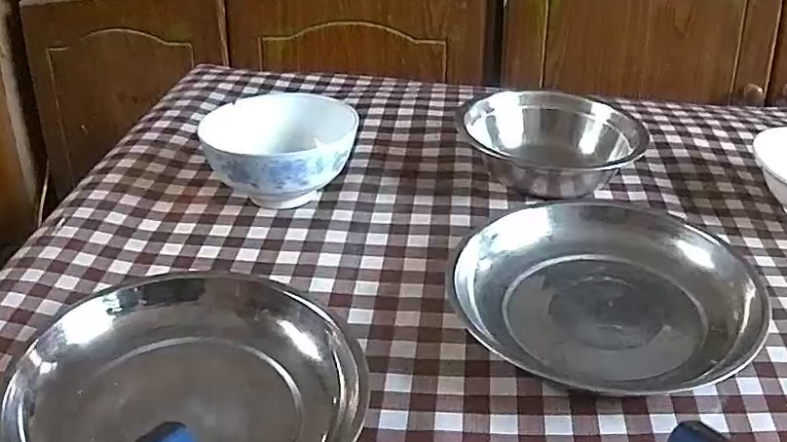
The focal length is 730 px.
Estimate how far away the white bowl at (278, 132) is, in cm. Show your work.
Physical span ≈ 11.3 cm
Opposite edges: (203, 150), (351, 150)
Span in pixels = 351 − 203 = 148 px
Depth = focal length × physical span ÷ span in pixels = 730 × 11.3 ÷ 148 = 55.7 cm
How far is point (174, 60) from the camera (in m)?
0.998
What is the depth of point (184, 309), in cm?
44.8
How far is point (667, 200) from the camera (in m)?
0.607
